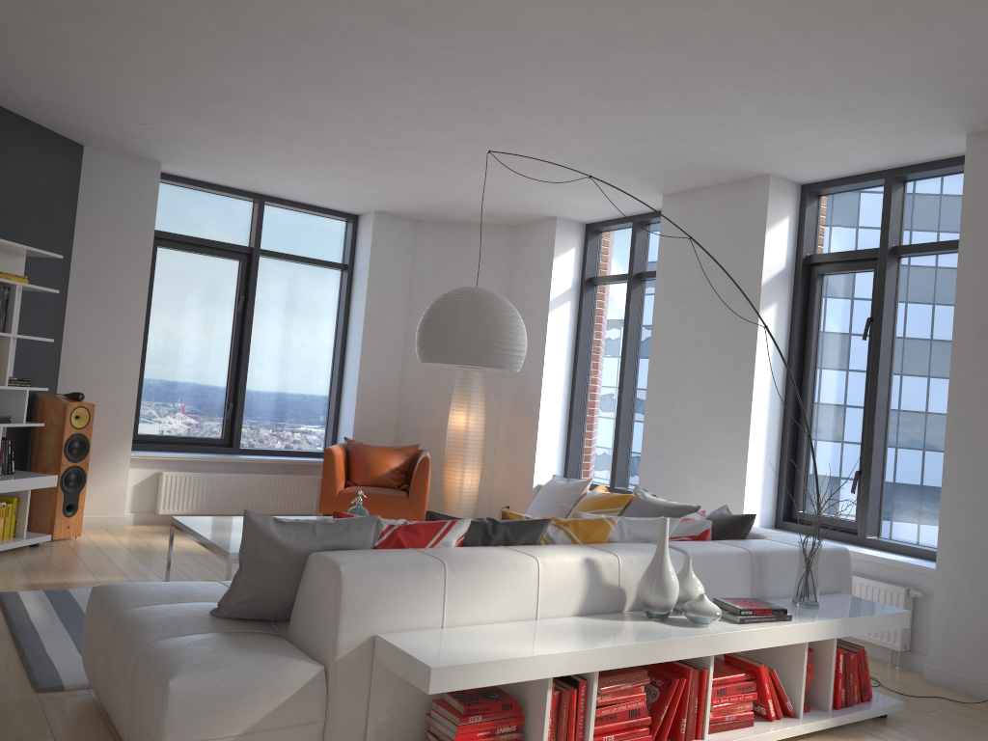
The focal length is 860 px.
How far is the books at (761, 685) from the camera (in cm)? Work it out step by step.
Edge pixels: (735, 654), (773, 720)
Real span ~ 32.0 cm
Span in the image = sqrt((773 - 735)**2 + (720 - 654)**2) = 76 px
Depth = focal length * real span / span in the image = 860 * 32.0 / 76 = 362.1 cm
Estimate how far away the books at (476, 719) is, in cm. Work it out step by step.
Edge pixels: (431, 706), (521, 716)
Real span ~ 30.4 cm
Span in the image = sqrt((521 - 431)**2 + (716 - 706)**2) = 91 px
Depth = focal length * real span / span in the image = 860 * 30.4 / 91 = 287.3 cm
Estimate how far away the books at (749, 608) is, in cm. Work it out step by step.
Edge pixels: (719, 607), (785, 608)
Real span ~ 27.7 cm
Span in the image = sqrt((785 - 719)**2 + (608 - 607)**2) = 66 px
Depth = focal length * real span / span in the image = 860 * 27.7 / 66 = 360.9 cm
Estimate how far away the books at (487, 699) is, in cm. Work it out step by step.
Edge pixels: (447, 702), (515, 699)
Real span ~ 23.1 cm
Span in the image = sqrt((515 - 447)**2 + (702 - 699)**2) = 68 px
Depth = focal length * real span / span in the image = 860 * 23.1 / 68 = 292.1 cm
